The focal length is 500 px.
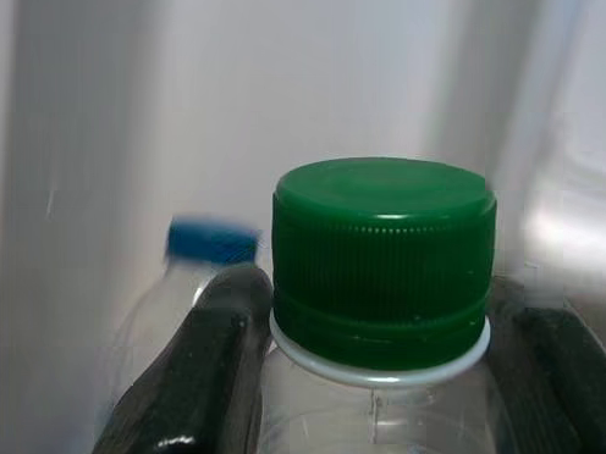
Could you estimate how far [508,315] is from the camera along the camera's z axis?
0.240 ft

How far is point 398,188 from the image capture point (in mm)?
73

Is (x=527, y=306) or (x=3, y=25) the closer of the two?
(x=527, y=306)

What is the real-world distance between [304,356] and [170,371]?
0.018m

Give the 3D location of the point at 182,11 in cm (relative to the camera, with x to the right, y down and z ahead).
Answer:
(-4.5, -8.1, 19.3)

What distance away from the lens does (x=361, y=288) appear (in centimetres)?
6.3

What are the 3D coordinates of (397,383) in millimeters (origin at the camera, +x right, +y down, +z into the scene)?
(13, 22, 66)

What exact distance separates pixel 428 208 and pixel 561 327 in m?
0.027

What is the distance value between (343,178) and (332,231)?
0.058ft

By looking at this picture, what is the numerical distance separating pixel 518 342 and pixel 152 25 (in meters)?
0.180

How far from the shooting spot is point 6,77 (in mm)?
155

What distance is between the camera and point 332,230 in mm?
62

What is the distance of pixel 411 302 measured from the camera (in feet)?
0.205

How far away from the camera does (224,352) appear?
6.6 centimetres

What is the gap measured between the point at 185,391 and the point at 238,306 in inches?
0.73

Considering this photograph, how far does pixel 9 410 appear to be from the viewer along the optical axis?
169 mm

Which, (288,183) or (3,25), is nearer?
(288,183)

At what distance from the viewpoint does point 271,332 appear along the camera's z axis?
76 millimetres

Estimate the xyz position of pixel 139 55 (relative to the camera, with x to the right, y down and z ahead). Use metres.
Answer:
(-0.062, -0.065, 0.195)

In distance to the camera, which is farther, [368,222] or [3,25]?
[3,25]

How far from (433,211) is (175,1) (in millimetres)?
167
